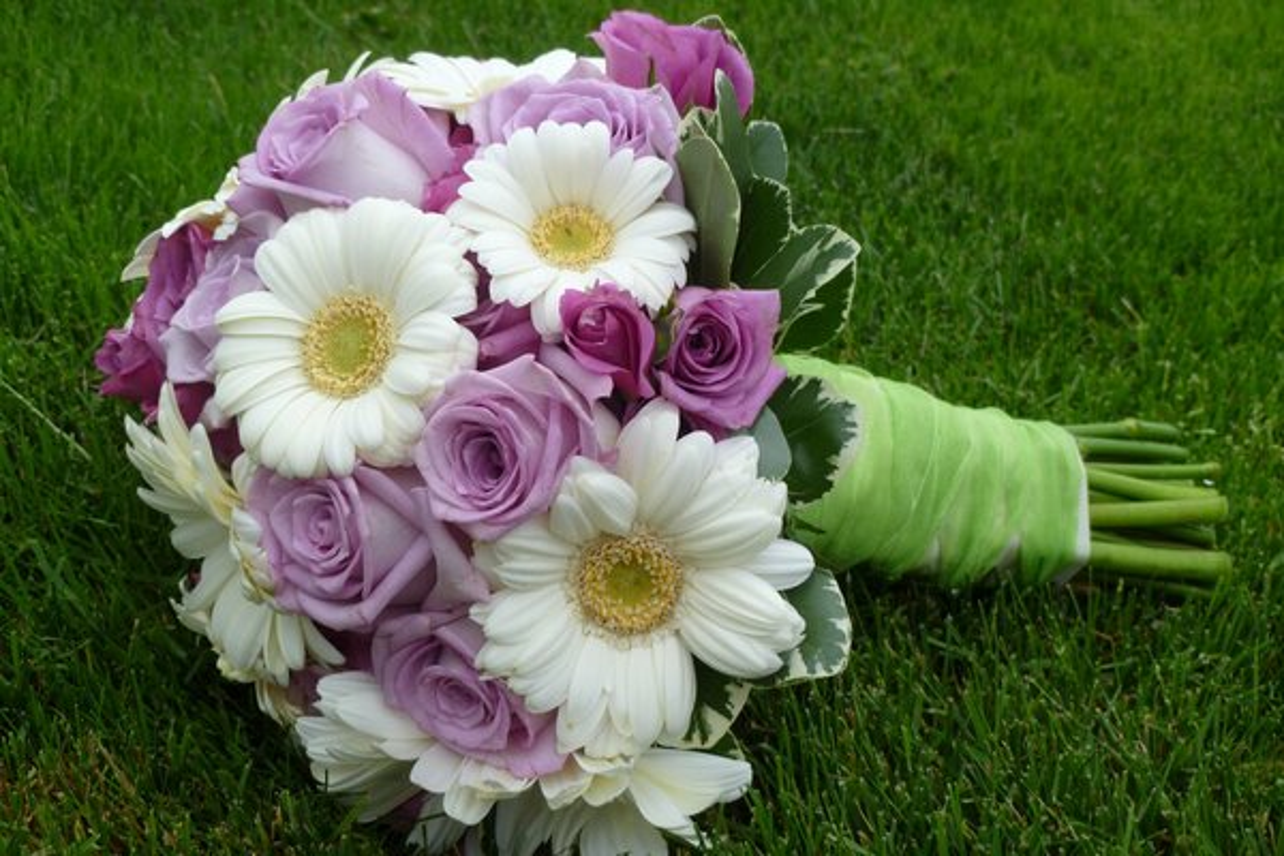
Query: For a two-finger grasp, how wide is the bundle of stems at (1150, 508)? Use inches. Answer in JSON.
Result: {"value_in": 1.9}
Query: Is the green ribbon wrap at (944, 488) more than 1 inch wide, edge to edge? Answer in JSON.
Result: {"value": true}
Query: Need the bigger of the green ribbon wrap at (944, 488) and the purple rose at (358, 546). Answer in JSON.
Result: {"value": "green ribbon wrap"}
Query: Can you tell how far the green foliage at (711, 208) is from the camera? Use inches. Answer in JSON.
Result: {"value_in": 25.0}
